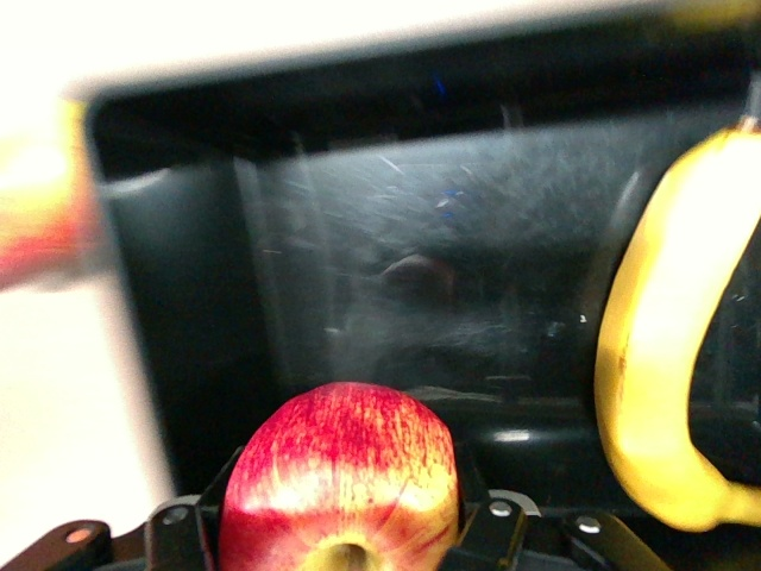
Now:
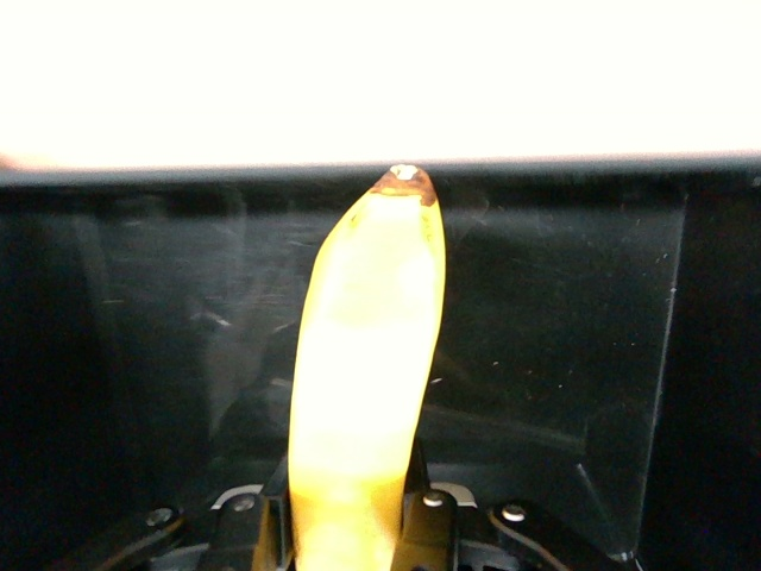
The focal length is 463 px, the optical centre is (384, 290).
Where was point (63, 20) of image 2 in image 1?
out of view
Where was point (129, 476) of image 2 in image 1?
hidden
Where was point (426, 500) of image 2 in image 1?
on the gripper
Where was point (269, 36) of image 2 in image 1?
out of view
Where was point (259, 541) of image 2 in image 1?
on the gripper
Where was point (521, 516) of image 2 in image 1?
on the gripper
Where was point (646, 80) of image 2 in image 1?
out of view
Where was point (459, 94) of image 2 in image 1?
out of view
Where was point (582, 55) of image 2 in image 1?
out of view
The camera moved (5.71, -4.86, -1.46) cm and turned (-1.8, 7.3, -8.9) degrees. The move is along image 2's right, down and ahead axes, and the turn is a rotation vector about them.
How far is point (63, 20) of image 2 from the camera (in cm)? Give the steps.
In image 1: out of view, so can't triangulate
Depth by eye ≈ 21.3 cm
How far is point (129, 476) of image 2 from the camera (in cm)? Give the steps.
In image 1: hidden, so can't triangulate
Depth by eye ≈ 26.9 cm
